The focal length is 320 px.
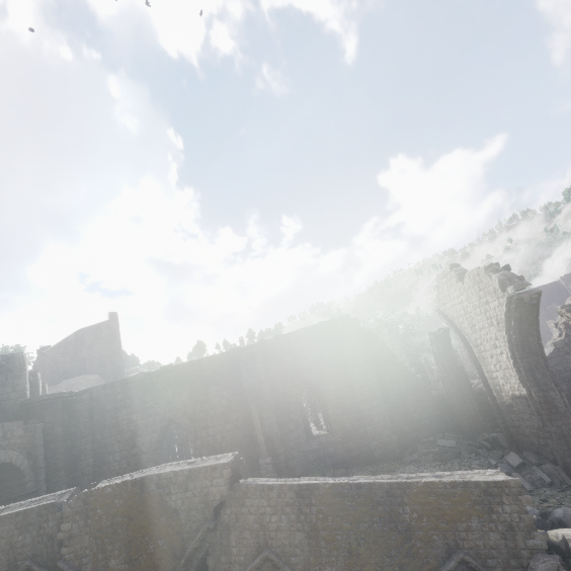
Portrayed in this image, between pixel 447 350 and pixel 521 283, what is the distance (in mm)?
6931

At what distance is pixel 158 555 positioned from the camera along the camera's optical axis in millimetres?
7333

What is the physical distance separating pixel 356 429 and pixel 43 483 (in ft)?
49.3

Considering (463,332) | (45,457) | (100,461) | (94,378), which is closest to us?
(463,332)

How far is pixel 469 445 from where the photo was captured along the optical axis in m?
14.7

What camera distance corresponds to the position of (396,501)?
709cm

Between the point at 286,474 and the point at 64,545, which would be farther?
the point at 286,474

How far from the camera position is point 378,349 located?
17.7 metres

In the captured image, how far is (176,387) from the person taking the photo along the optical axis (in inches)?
688

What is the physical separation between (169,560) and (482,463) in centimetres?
1171

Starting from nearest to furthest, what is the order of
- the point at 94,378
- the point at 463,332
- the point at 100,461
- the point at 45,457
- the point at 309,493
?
the point at 309,493, the point at 463,332, the point at 45,457, the point at 100,461, the point at 94,378

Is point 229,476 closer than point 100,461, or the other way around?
point 229,476

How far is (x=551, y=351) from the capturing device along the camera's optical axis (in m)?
17.4

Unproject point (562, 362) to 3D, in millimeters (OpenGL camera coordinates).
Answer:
(14361, -4095, -17239)

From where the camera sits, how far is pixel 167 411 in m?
17.0

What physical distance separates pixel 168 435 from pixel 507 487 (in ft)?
81.1

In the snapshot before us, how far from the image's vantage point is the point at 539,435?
1103 centimetres

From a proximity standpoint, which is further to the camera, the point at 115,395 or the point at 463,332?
the point at 115,395

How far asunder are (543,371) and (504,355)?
1.29 meters

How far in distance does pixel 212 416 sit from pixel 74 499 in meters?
9.22

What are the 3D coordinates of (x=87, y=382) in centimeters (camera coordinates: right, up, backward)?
(-2547, -1257, -4073)

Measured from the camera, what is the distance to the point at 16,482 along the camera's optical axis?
45.0 ft

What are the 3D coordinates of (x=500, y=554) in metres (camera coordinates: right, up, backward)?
(4.34, -5.47, -6.64)
